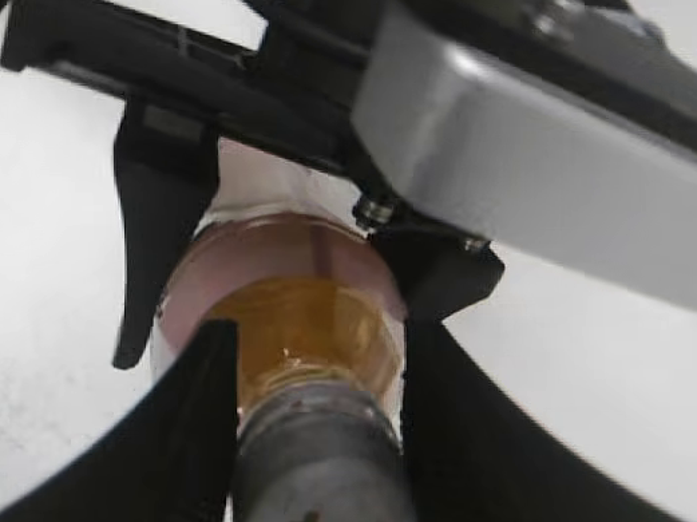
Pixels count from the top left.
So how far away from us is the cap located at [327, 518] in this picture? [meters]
I'd estimate 0.10 meters.
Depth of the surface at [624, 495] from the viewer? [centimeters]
Close to 7 centimeters.
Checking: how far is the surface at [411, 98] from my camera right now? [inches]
3 inches.
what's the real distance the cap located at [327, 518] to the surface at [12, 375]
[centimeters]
Roughly 26 centimeters.
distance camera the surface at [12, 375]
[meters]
Around 0.30 meters.
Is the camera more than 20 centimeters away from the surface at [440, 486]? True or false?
false
